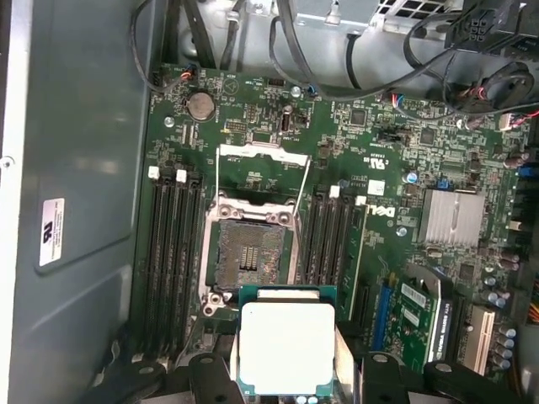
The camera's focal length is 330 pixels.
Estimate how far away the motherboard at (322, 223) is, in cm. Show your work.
Actual size ≈ 31.5 cm
Opposite edges: (140, 209), (521, 240)
Apparent size = sqrt((521 - 140)^2 + (240 - 209)^2) = 382 px
Depth = focal length * actual size / apparent size = 330 * 31.5 / 382 = 27.2 cm
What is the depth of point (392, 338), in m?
0.255
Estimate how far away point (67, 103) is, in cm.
15.4
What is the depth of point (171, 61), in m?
0.274
